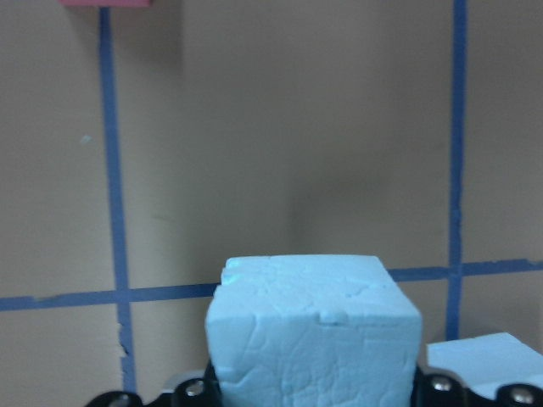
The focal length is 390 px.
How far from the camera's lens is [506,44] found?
10.75 inches

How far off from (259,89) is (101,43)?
0.365ft

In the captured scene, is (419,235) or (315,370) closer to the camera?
(315,370)

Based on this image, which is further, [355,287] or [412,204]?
[412,204]

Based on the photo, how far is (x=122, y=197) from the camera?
277 millimetres

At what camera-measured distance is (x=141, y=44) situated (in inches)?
10.51

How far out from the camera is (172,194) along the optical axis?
0.911 ft

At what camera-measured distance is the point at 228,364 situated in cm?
11.7

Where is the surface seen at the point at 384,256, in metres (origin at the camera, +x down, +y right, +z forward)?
(0.039, 0.080, 0.286)

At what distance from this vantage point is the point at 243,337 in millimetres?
117

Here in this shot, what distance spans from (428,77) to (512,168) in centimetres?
9.0

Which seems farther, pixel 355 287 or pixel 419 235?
pixel 419 235

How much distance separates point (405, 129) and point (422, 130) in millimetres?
12

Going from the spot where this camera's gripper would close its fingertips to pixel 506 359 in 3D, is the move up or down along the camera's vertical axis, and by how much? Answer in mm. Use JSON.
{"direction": "down", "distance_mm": 49}

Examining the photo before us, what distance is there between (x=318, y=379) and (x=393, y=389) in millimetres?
22

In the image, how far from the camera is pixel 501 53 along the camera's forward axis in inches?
10.77

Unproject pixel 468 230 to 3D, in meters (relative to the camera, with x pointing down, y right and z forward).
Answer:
(0.020, 0.141, 0.286)

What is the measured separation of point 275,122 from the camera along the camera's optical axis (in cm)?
27.5

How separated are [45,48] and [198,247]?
6.72 inches

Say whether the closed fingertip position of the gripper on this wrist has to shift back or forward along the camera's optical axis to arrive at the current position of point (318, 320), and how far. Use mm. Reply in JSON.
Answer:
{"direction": "back", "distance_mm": 43}

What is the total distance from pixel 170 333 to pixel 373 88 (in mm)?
229

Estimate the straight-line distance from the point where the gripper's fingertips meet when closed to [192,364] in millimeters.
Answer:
161

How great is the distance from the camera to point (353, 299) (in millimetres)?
125

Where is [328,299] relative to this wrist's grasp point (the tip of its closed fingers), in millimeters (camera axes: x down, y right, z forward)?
(-27, 5, -35)

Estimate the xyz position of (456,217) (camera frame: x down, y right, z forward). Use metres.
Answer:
(0.011, 0.132, 0.285)
